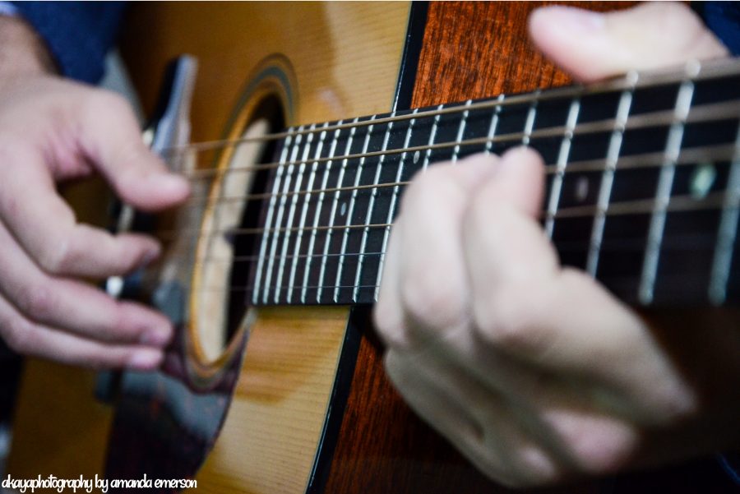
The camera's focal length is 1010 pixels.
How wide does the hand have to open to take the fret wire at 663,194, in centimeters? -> 0.3 centimeters
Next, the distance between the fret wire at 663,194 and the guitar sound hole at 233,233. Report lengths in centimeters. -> 18.1 centimeters
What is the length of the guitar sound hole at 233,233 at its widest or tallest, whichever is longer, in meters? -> 0.098 meters
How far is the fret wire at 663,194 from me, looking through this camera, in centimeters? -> 21.0 centimeters
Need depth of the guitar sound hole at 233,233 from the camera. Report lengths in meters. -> 0.355 meters
